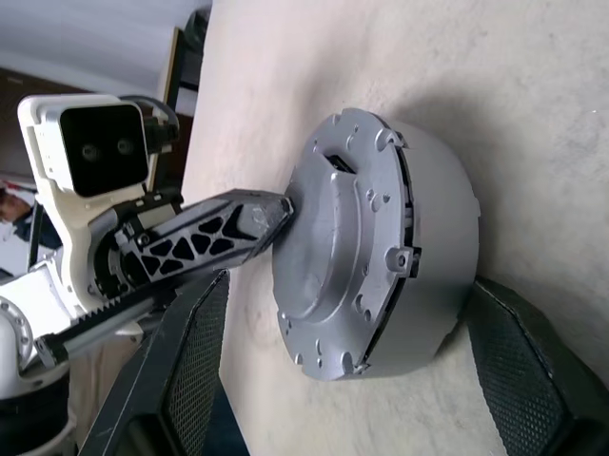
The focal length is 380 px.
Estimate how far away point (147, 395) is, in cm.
6.1
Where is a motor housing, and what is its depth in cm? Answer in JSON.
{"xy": [440, 249], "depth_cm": 8.4}
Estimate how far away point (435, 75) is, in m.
0.132
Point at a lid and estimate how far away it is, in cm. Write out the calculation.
Position in the image: (328, 237)
Edges: (342, 112), (342, 375)
Size in the image = 375 − 112 = 263 px
Actual size ≈ 7.7 cm
Depth = focal length × actual size ÷ size in the image = 380 × 7.7 ÷ 263 = 11.1 cm
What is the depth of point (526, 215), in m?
0.095
